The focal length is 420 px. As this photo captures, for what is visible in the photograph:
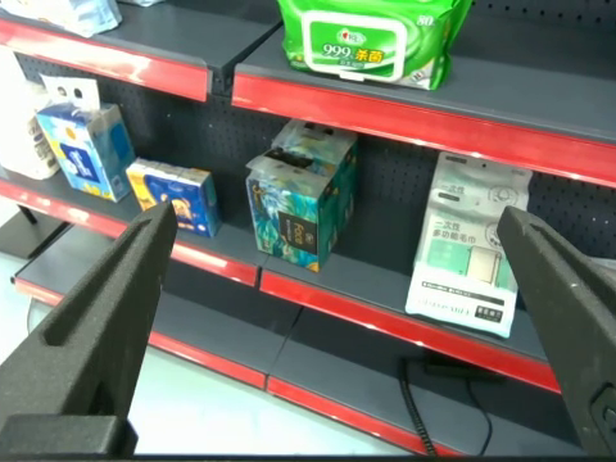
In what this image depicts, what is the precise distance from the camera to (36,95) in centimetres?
83.4

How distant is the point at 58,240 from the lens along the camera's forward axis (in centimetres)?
120.7

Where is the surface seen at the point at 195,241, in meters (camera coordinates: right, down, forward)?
(-0.214, 0.021, 0.803)

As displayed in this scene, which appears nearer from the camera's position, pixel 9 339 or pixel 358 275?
pixel 358 275

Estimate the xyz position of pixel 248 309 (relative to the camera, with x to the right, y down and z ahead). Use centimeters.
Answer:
(-15.3, 20.2, 108.0)

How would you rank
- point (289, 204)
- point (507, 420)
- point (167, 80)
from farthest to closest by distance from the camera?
1. point (507, 420)
2. point (289, 204)
3. point (167, 80)

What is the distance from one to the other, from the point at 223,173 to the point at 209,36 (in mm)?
407

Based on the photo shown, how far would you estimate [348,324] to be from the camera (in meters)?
1.070

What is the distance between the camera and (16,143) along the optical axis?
0.866 meters

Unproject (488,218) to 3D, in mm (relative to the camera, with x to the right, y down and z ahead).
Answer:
(304, -21, 708)

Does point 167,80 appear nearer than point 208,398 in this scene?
Yes

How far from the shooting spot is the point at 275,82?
1.616 ft

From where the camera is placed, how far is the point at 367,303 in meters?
0.717

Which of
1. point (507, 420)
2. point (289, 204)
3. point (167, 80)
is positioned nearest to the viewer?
point (167, 80)

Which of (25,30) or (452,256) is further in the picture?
(452,256)

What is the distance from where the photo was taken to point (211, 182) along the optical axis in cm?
76.1

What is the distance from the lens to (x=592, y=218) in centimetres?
74.5

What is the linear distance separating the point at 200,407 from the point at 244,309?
0.252m

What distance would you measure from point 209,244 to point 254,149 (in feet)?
0.760

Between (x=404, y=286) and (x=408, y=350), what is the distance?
0.350 meters

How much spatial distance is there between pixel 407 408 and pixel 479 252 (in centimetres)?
44.3

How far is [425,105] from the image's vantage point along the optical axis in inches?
17.62

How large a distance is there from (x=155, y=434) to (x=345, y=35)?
0.932m
